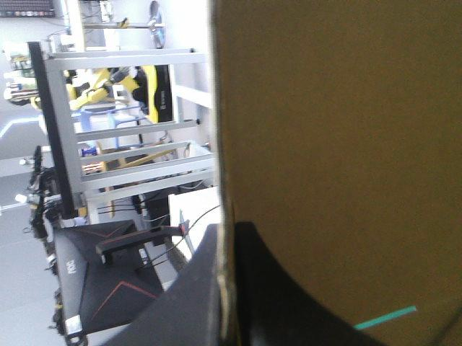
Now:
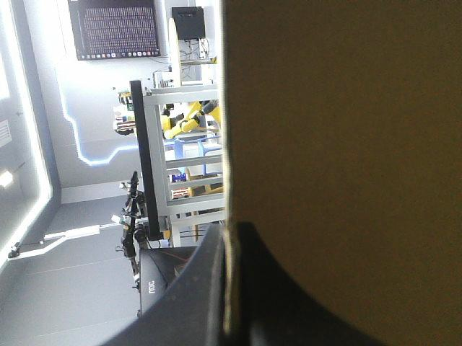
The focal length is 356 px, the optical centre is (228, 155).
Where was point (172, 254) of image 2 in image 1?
[91, 232]
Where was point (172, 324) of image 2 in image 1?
on the gripper
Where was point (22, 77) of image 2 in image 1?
out of view
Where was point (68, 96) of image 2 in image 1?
out of view
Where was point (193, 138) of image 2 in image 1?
[102, 110]
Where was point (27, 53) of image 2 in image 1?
out of view
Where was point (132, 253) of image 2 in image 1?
[43, 234]
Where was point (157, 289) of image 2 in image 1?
[78, 268]
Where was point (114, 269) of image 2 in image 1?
[21, 254]
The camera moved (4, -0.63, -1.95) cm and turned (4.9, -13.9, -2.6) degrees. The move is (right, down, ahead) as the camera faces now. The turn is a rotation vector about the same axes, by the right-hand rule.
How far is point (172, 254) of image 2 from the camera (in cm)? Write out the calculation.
In image 1: (91, 232)
Lens distortion: small
Corrected for the turn = (91, 232) rotated by (-4.9, 13.9, 2.6) degrees = (178, 255)
Parallax in x = 178 - 172 = 6 px, too small to triangulate
Depth: about 207.3 cm
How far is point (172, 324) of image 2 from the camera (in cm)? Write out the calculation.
In image 1: it moves with the camera, so can't triangulate
Depth: about 6.4 cm
